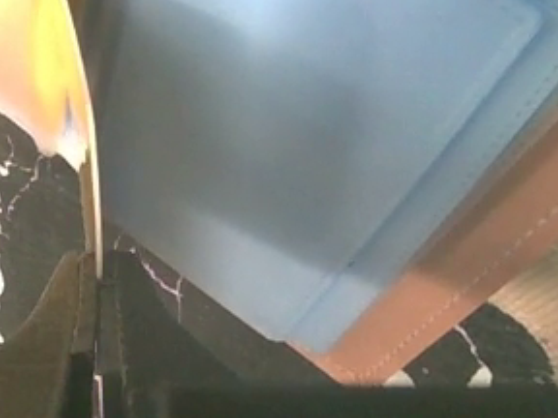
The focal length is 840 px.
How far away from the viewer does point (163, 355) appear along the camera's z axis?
0.308ft

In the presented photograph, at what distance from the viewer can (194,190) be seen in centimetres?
15.6

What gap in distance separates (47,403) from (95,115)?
8.8cm

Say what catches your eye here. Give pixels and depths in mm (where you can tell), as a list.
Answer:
- light-blue panel [318,74]: 125 mm
- yellow credit card [86,153]

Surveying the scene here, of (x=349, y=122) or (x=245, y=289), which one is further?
(x=245, y=289)

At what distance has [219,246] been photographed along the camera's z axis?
16.4 centimetres

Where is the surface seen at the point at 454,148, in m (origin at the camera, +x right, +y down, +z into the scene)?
(0.024, -0.009, 0.123)

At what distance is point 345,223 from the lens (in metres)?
0.142

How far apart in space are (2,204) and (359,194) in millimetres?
122

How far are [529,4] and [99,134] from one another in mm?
84

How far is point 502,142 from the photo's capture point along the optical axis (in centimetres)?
12.0

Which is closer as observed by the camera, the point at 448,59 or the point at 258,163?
the point at 448,59

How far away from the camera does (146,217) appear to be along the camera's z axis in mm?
170

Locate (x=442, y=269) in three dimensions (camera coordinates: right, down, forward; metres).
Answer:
(0.025, 0.010, 0.142)

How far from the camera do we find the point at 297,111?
0.432 ft

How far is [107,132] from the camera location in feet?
0.520

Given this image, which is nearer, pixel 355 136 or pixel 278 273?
pixel 355 136

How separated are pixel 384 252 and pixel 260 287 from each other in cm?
3.1
